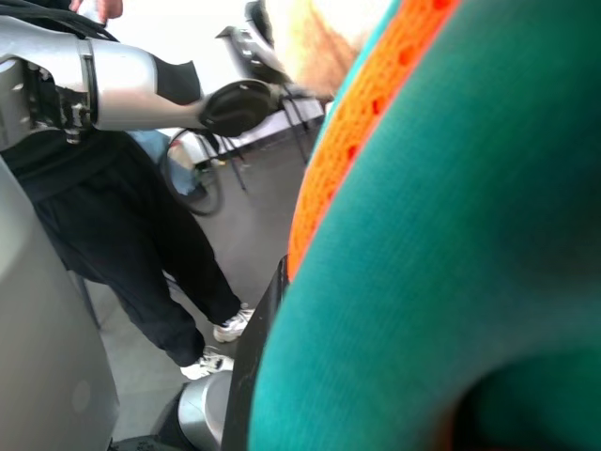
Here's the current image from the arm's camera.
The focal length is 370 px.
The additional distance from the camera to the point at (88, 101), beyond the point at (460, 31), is 8.6 in.
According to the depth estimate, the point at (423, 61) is 1.9 in from the camera.
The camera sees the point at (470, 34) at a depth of 1.8 in.
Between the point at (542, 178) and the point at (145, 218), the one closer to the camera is the point at (542, 178).
